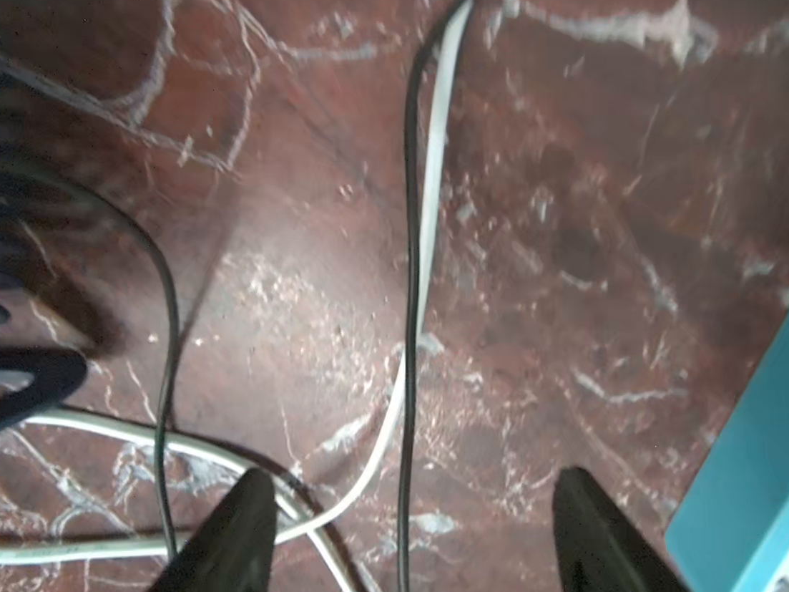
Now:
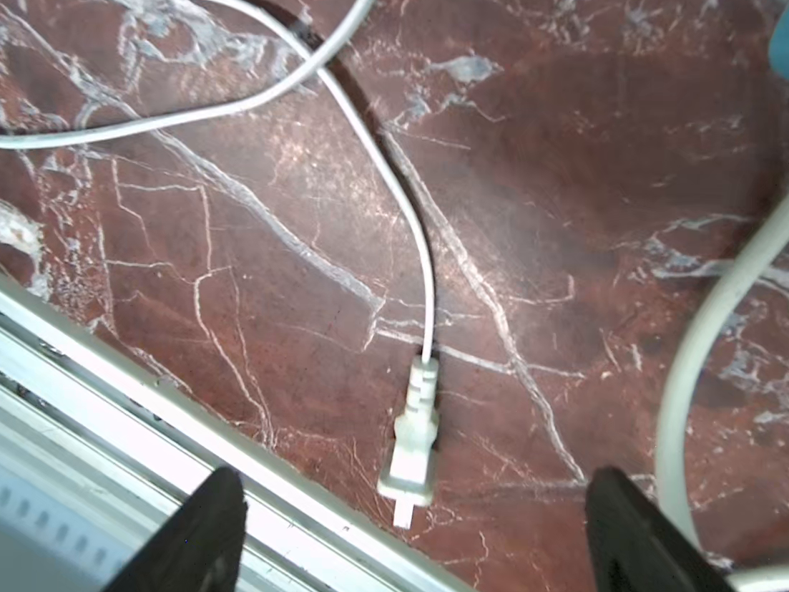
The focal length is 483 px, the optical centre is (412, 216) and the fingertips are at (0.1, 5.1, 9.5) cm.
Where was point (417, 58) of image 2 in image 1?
[391, 510]
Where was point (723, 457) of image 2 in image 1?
out of view
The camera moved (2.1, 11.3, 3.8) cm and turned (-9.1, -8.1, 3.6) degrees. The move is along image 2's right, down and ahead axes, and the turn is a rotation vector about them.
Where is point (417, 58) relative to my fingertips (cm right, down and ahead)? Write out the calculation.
In image 1: (391, 510)
Lens distortion: small, but non-square pixels can throw off triangulation
Depth: about 14.6 cm
Right of the camera: about 0.1 cm
Down from the camera: about -4.5 cm
Offset = (right, down, depth) - fingertips = (0.1, -4.5, 14.6) - (0.1, 5.1, 9.5) = (0.0, -9.6, 5.1) cm
Would closing now pinch that exact spot? no
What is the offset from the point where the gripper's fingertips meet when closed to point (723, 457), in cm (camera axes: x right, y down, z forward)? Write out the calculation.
In image 1: out of view, so can't triangulate
Depth: about 17.3 cm
Right of the camera: about 11.2 cm
Down from the camera: about 8.1 cm
Offset = (right, down, depth) - fingertips = (11.2, 8.1, 17.3) - (0.1, 5.1, 9.5) = (11.1, 3.0, 7.8) cm
Would closing now pinch that exact spot? no
